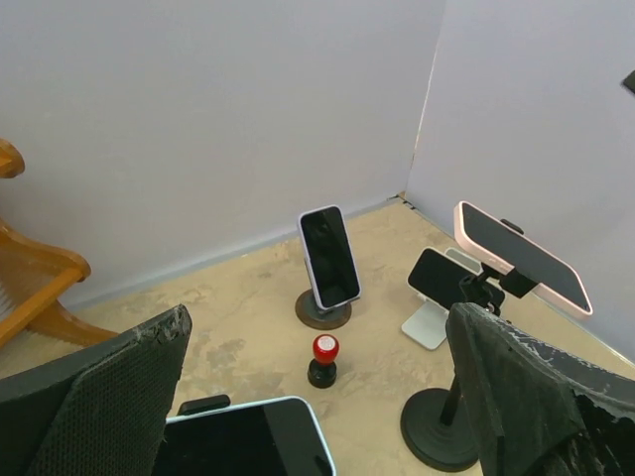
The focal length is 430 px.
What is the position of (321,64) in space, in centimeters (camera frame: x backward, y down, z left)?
(-72.4, -29.3, -0.9)

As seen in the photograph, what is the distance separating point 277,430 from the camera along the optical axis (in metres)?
0.310

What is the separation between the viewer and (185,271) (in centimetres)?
76.5

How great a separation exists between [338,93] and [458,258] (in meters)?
0.367

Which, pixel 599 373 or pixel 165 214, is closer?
pixel 599 373

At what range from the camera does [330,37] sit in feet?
2.320

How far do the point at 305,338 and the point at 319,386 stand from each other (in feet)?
0.297

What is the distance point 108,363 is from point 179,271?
0.691m

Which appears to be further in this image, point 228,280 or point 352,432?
point 228,280

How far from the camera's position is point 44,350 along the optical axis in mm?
609

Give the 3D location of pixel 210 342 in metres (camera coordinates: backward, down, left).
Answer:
(-0.644, 0.155, 0.157)

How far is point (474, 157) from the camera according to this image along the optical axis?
2.832 ft

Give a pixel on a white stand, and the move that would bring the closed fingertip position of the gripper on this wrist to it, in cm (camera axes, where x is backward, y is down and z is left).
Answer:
(427,325), offset (-54.2, 11.8, -17.8)

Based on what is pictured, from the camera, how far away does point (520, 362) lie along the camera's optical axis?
0.317 feet

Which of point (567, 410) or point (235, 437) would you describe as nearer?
point (567, 410)

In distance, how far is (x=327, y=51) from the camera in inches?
28.23

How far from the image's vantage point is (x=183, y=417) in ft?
0.959

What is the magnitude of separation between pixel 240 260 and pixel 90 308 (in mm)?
250
